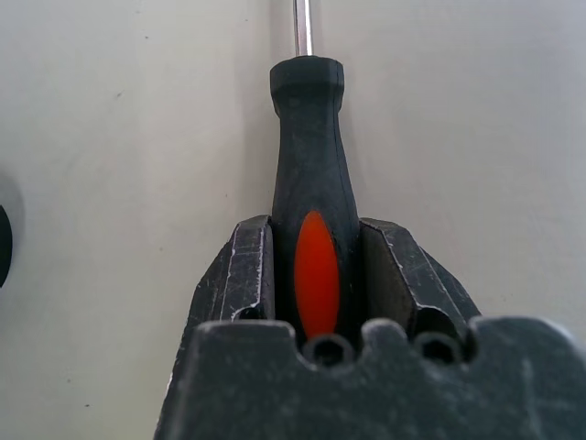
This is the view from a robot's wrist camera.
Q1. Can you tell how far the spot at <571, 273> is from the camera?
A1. 10cm.

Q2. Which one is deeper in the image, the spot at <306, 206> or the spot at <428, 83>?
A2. The spot at <428, 83>.

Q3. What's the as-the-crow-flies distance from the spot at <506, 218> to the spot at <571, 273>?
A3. 2cm.

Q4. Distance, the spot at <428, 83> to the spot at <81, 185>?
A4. 12cm.

